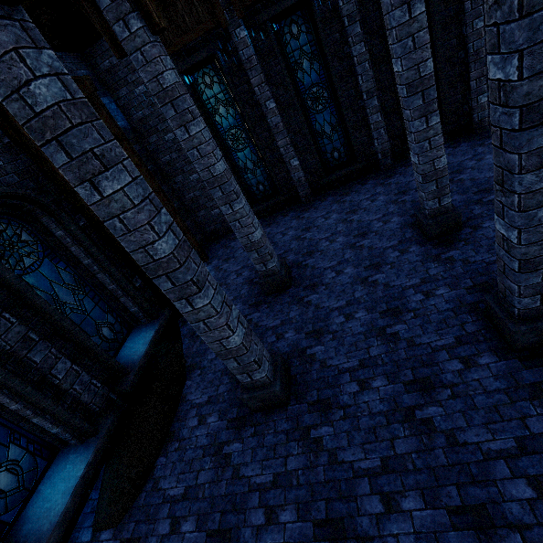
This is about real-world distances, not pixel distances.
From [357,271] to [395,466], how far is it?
3954 millimetres

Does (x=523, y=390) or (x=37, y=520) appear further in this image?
(x=37, y=520)

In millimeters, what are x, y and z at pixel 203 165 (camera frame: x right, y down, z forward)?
(-1325, -2082, 5758)

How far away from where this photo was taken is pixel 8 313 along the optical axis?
197 inches

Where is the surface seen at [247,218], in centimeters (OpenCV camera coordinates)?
(-52, -116, 636)

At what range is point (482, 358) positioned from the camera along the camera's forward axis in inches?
158

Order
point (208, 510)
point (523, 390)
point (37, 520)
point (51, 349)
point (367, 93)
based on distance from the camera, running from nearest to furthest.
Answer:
point (523, 390) < point (208, 510) < point (37, 520) < point (51, 349) < point (367, 93)

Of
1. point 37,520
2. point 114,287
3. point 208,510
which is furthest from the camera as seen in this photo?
point 114,287

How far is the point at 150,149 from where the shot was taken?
34.0 ft

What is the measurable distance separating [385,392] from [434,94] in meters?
4.94

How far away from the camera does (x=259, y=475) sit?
4183 mm

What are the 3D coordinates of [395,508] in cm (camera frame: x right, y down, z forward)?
(139, 265, 324)

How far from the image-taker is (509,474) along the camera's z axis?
3.03 metres

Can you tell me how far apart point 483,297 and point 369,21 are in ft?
27.0

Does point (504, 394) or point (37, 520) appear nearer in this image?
point (504, 394)

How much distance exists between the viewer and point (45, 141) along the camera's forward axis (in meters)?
2.72

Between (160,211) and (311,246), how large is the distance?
5638mm

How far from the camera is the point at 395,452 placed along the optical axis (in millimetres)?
3644

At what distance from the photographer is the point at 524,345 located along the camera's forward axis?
3766 millimetres

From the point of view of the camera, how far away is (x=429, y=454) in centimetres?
347

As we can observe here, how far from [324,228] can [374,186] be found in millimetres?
2515

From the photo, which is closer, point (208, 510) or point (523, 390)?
point (523, 390)

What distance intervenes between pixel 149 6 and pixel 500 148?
5311mm
